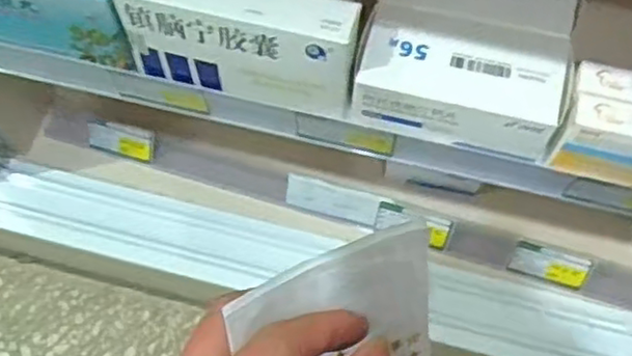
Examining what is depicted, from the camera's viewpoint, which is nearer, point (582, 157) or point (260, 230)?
point (582, 157)

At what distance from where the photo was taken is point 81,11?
442 mm

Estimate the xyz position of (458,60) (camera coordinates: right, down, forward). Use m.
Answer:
(0.085, -0.070, 0.433)

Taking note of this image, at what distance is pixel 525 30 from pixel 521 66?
0.027m

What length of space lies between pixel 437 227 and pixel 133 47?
32.9cm

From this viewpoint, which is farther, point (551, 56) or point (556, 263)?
point (556, 263)

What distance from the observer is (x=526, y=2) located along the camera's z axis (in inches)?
17.69

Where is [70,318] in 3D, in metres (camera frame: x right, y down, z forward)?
(-0.272, 0.155, 0.761)

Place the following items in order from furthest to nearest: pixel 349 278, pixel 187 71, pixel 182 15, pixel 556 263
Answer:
pixel 556 263 > pixel 187 71 > pixel 182 15 > pixel 349 278

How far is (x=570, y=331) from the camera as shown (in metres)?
0.640

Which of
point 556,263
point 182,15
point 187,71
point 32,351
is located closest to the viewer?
point 182,15

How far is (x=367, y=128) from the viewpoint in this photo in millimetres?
471

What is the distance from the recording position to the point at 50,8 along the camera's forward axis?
1.468ft

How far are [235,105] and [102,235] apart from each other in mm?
284

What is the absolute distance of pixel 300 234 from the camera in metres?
0.681

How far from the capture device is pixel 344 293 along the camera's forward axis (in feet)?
0.939

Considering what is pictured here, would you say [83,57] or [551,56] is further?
[83,57]

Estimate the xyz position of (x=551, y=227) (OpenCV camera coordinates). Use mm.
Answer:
(221, 48, 667)

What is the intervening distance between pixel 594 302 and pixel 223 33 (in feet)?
1.397

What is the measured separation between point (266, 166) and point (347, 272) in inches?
15.92

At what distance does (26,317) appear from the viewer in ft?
2.501

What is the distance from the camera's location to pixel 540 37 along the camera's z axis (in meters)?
0.440

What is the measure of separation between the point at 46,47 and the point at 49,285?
372 mm
